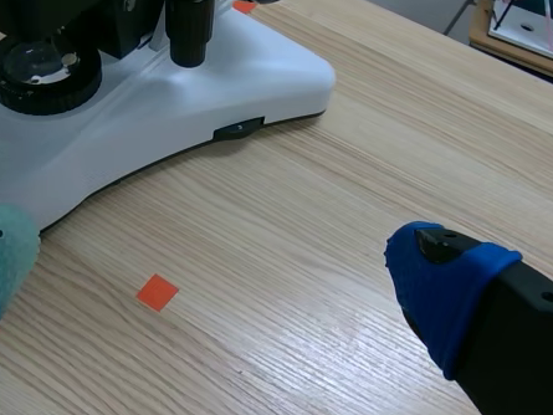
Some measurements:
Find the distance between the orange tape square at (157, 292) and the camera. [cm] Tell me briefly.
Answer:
Close to 30.6 centimetres.
